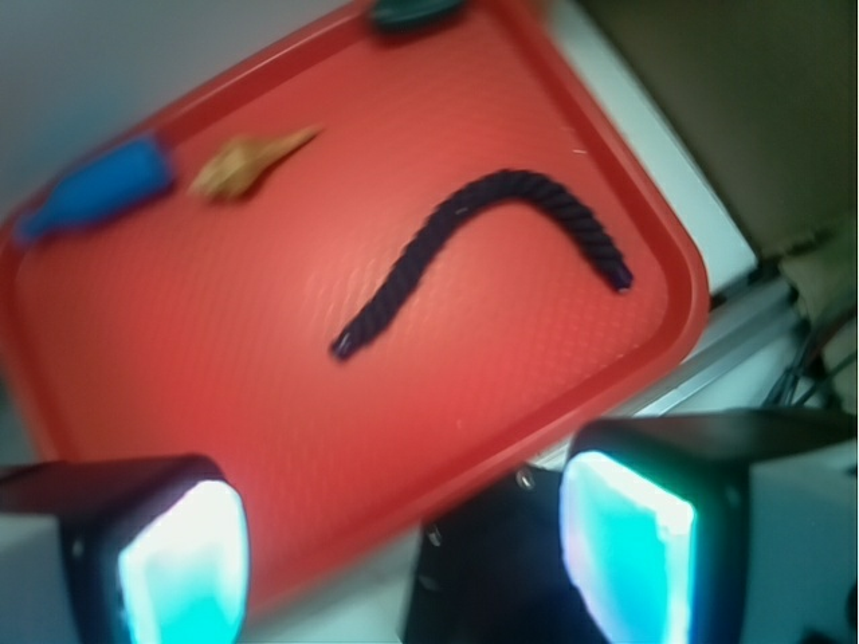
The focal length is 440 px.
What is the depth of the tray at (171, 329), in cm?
28.9
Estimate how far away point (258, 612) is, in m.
0.26
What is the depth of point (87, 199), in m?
0.28
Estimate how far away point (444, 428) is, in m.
0.27
